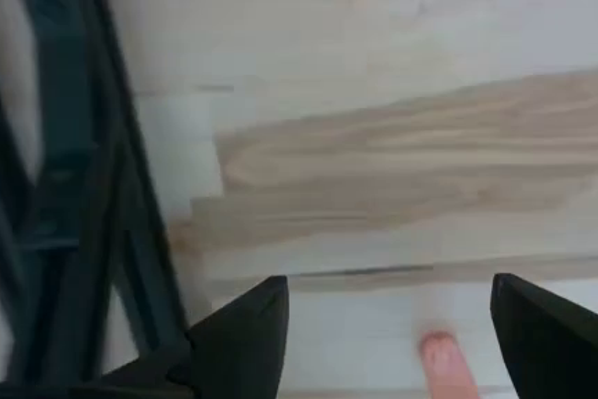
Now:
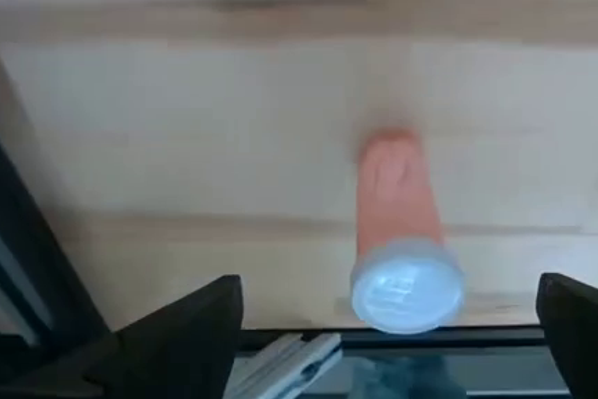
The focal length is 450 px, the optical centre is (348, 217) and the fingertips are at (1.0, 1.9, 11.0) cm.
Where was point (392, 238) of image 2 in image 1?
out of view
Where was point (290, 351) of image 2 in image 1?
out of view
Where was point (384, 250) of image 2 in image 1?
out of view
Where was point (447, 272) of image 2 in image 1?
out of view
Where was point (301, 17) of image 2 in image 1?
[386, 277]
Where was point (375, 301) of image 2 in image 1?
out of view
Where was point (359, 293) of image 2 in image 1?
out of view
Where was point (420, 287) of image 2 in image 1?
out of view
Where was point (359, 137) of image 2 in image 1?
[418, 337]
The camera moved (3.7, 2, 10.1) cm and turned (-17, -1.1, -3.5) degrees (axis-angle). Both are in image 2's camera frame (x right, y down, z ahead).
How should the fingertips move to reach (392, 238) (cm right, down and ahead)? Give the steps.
Same point in image 1: out of view, so can't triangulate
Depth by eye ≈ 10.6 cm
Right of the camera = (x − centre x) × depth ÷ focal length = (392 − 348) × 10.6 ÷ 450 = 1.0 cm
Down from the camera = (y − centre y) × depth ÷ focal length = (238 − 217) × 10.6 ÷ 450 = 0.5 cm
Offset = (right, down, depth) − fingertips = (1.0, 0.5, 10.6) − (1.0, 1.9, 11.0) = (0.0, -1.4, -0.4) cm
Between the fingers? maybe
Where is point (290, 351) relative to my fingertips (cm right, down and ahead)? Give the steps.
Same point in image 1: out of view, so can't triangulate
Depth by eye ≈ 21.1 cm
Right of the camera = (x − centre x) × depth ÷ focal length = (290 − 348) × 21.1 ÷ 450 = -2.7 cm
Down from the camera = (y − centre y) × depth ÷ focal length = (351 − 217) × 21.1 ÷ 450 = 6.3 cm
Offset = (right, down, depth) − fingertips = (-2.7, 6.3, 21.1) − (1.0, 1.9, 11.0) = (-3.7, 4.4, 10.1) cm
Between the fingers? no
